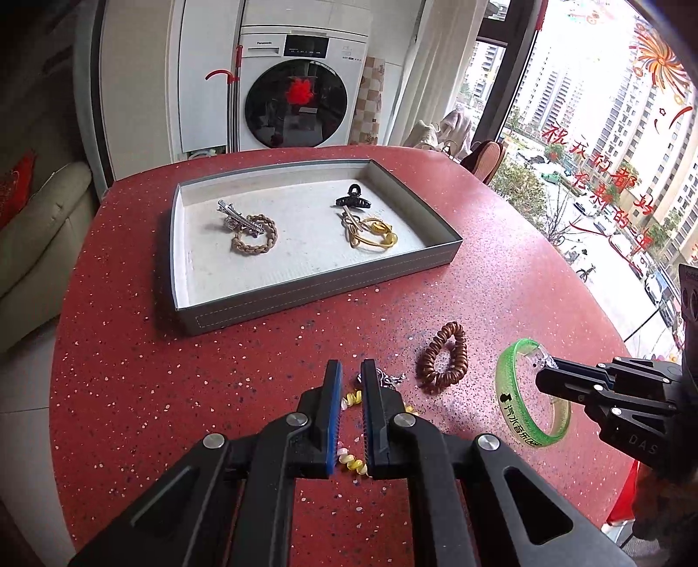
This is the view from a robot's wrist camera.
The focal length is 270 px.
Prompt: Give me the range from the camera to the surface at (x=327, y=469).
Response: about 2.4 inches

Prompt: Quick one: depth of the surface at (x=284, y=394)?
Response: about 7.1 inches

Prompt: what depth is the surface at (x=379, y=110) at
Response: about 48.7 inches

